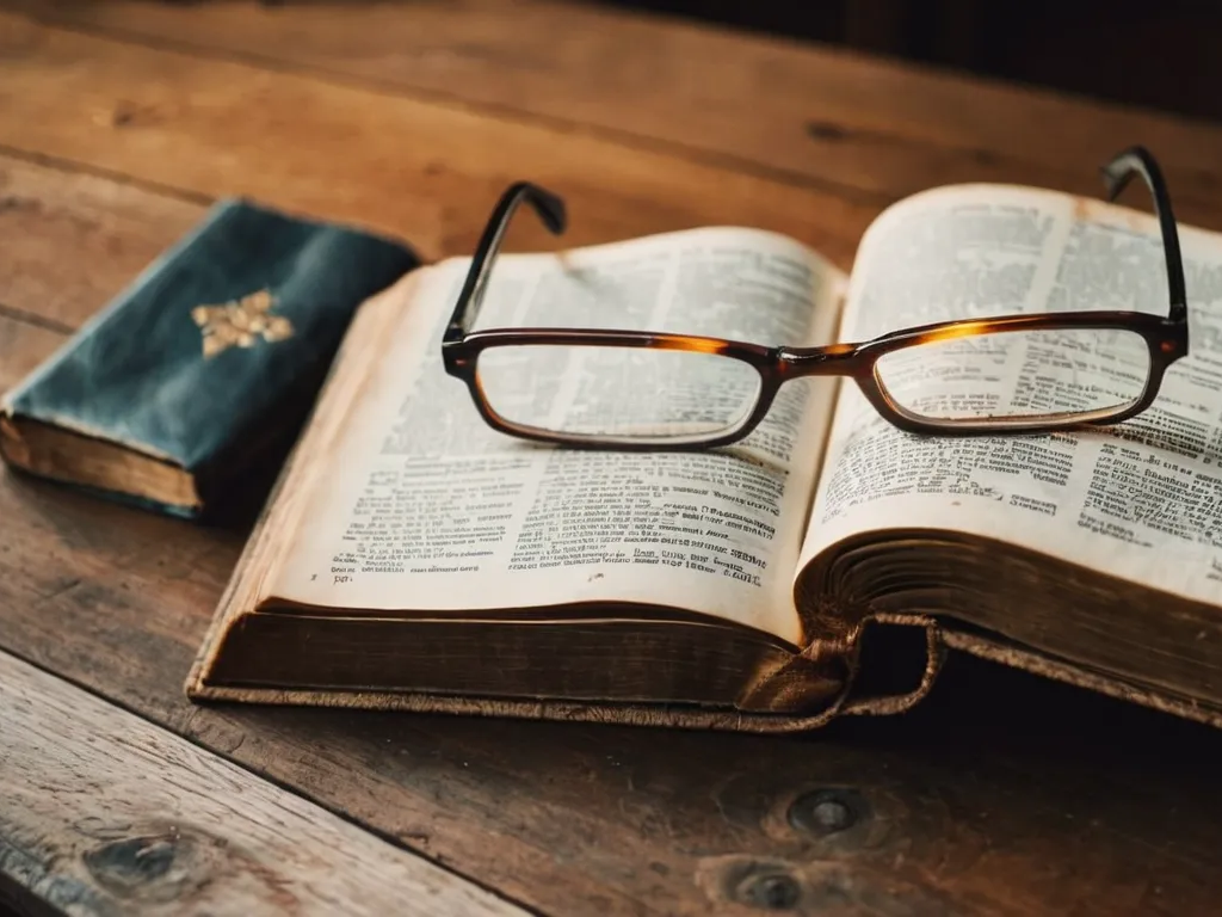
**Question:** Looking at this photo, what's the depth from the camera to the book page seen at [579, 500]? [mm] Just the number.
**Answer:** 383

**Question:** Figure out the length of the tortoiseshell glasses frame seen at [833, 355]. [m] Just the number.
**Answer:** 0.137

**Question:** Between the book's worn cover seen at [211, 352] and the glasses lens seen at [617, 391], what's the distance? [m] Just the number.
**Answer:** 0.090

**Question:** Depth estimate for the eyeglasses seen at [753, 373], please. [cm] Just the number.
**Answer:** 41.0

